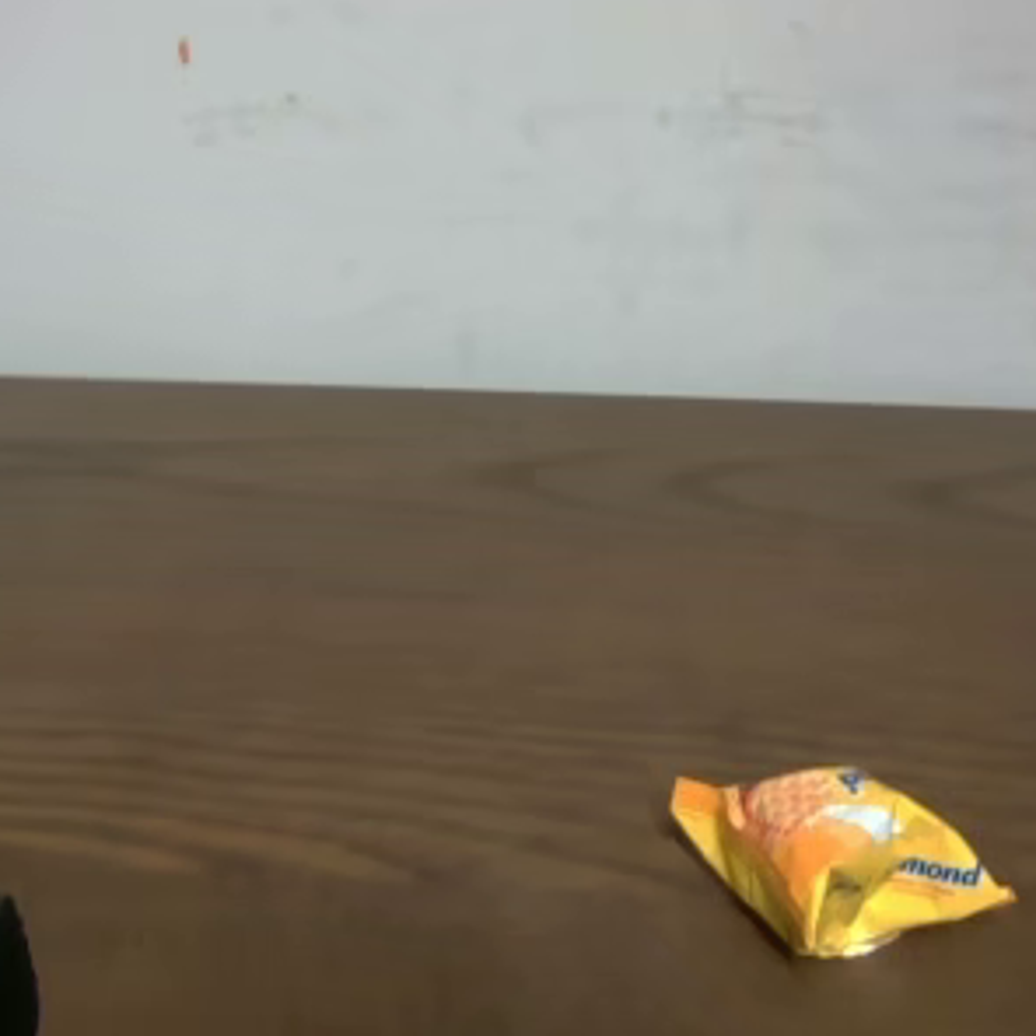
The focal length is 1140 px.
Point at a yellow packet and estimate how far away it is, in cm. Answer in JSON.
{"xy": [841, 862], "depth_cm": 28.5}
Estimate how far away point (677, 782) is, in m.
0.35
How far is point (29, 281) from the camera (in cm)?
60.8
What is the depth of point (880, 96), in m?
0.54
